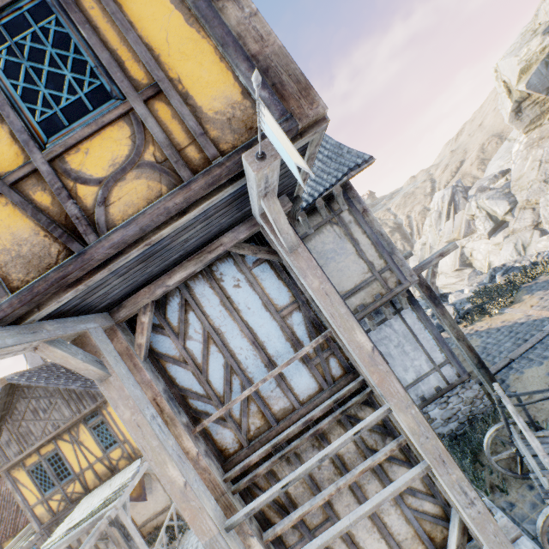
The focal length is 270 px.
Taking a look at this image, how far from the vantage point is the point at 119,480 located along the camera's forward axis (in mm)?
10289

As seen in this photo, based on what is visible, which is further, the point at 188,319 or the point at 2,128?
the point at 188,319

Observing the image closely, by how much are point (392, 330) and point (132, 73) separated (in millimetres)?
7323

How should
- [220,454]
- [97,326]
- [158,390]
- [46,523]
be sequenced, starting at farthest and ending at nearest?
1. [46,523]
2. [220,454]
3. [158,390]
4. [97,326]

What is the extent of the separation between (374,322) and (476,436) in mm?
3425

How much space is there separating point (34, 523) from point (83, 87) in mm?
17249

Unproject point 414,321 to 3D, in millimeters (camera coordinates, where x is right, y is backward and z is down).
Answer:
(3712, -7266, 1237)

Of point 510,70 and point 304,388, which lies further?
point 510,70

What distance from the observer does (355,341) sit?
3365 millimetres

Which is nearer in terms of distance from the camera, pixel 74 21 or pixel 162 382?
pixel 74 21

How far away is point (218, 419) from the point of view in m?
4.20

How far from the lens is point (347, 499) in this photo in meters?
4.21

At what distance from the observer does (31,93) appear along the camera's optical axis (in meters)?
2.50

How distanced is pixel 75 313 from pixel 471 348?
339 inches

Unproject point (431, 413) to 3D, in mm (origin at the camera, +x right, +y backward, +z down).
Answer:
(4039, -7043, 3554)

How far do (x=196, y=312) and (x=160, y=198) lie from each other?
7.35ft

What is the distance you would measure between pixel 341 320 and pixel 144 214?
96.5 inches

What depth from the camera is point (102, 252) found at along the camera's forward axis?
2.39 m

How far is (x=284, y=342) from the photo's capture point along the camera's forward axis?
170 inches

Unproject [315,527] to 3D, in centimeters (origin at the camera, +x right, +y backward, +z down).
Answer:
(62, -418, 385)

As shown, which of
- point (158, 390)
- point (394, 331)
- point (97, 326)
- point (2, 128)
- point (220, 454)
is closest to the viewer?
point (2, 128)

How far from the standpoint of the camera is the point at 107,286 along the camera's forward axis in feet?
10.2

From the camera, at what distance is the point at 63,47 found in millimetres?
2535
